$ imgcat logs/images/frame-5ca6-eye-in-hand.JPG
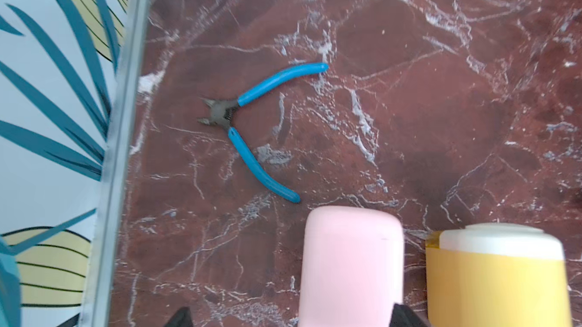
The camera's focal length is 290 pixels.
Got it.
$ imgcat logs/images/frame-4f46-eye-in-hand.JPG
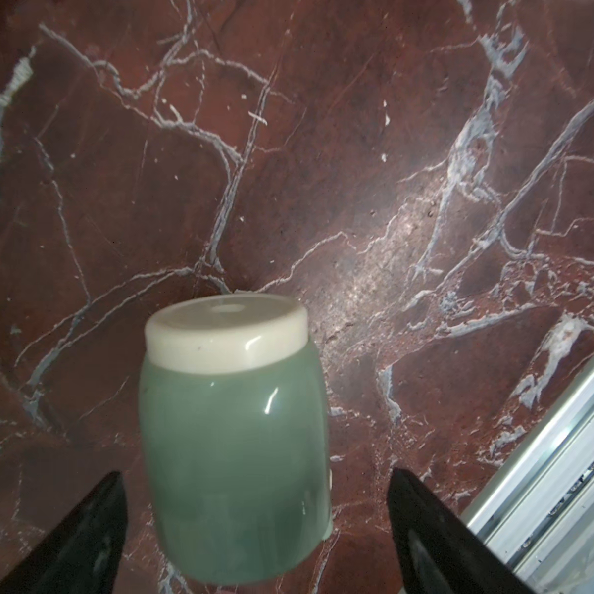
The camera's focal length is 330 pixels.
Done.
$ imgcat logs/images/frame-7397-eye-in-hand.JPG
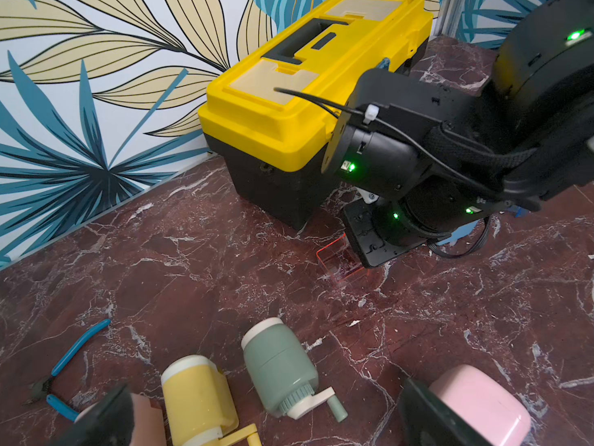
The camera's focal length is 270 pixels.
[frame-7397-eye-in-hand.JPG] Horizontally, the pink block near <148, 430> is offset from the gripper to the left.
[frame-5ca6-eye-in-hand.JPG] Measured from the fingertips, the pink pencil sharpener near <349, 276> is 62 mm away.
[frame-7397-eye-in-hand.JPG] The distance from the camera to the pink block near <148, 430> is 268 mm.
